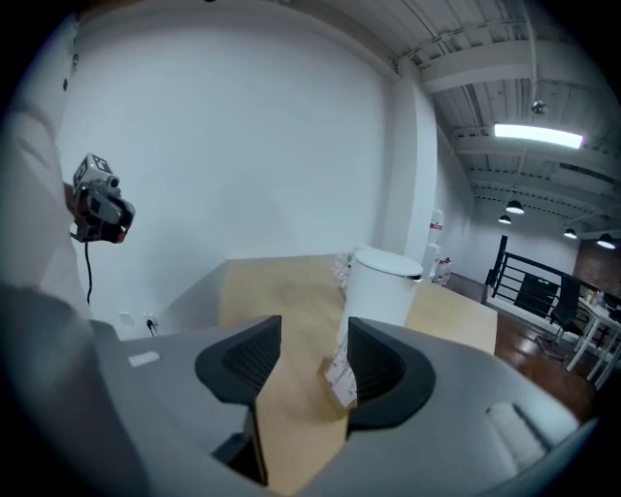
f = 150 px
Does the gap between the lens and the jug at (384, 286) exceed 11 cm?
Yes.
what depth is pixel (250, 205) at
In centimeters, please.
73.7 cm.
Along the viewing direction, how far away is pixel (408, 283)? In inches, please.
8.2 in.
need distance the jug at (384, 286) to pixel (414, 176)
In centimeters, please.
122.2 cm.
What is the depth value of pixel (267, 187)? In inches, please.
29.6 in.
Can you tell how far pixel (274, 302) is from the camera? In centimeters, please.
46.8 cm.
